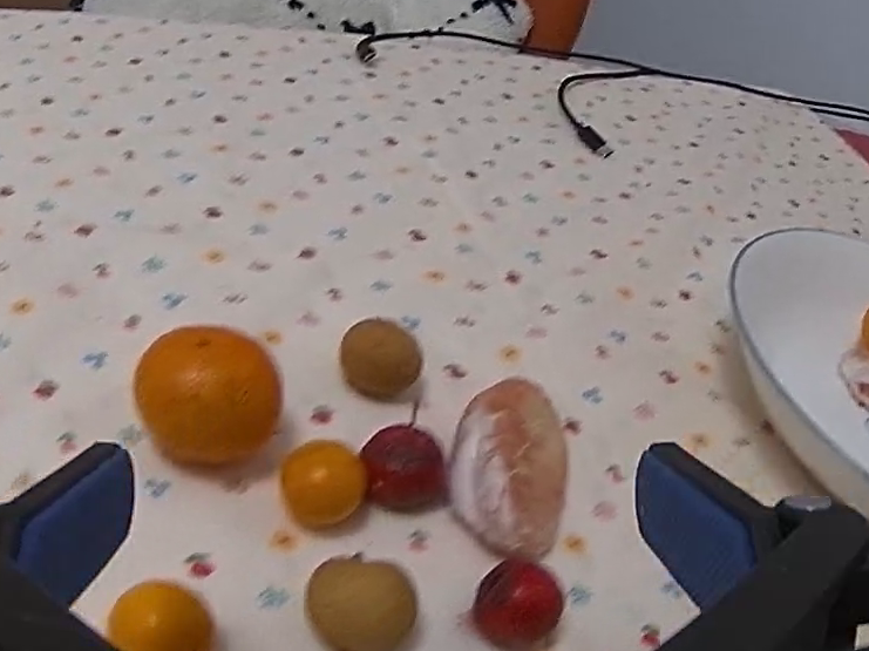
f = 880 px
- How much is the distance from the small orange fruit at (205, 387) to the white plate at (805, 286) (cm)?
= 28.4
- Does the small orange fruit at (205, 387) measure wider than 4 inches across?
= No.
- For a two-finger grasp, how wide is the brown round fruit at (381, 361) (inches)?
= 1.0
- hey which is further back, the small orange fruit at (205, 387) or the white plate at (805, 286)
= white plate
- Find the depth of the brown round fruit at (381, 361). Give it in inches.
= 11.2
